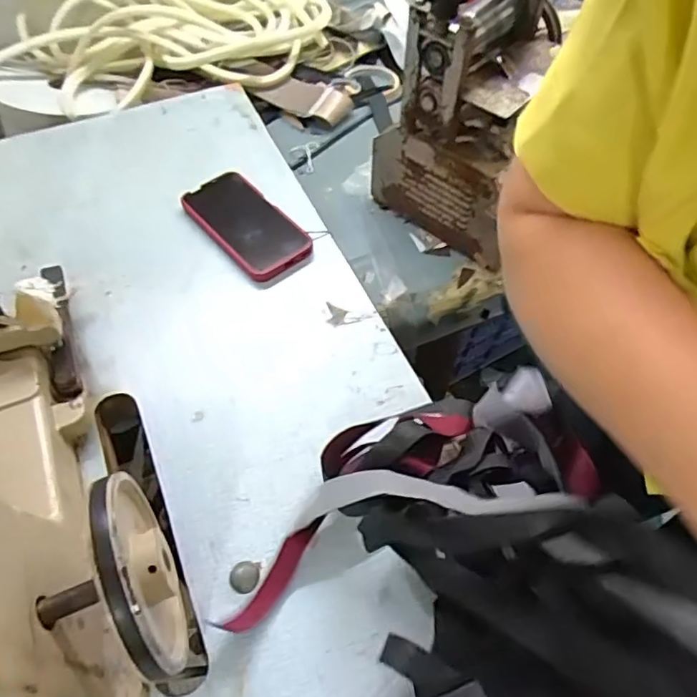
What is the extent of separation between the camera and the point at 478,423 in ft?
1.736

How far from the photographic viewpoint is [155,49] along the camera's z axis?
2.784ft

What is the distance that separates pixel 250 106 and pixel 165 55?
0.178 meters

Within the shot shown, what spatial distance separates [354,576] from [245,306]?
0.975 feet

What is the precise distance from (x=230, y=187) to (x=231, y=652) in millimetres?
497

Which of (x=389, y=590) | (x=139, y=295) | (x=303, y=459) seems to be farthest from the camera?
(x=139, y=295)

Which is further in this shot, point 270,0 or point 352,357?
point 270,0

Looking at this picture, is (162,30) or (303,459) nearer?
(303,459)

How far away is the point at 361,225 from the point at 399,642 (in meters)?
0.519

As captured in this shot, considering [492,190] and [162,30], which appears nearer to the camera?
[492,190]

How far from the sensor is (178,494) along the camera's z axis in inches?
18.62

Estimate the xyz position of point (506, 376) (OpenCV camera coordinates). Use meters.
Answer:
(0.399, 0.070, 1.438)

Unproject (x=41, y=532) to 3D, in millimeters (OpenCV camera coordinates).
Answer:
(-204, 122, 378)

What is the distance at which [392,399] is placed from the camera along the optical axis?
1.723ft

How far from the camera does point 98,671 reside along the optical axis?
1.249 feet

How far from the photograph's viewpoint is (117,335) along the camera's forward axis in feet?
1.894

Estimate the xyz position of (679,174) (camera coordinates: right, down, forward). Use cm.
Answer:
(12.7, -6.7, 21.7)

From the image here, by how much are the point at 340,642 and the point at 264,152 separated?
58.4 cm

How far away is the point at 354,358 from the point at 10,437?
301 mm

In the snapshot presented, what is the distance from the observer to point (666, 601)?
24.1cm

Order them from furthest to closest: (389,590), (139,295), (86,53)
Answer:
(86,53) → (139,295) → (389,590)

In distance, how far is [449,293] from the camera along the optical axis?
0.689m

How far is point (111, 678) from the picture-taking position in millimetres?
383
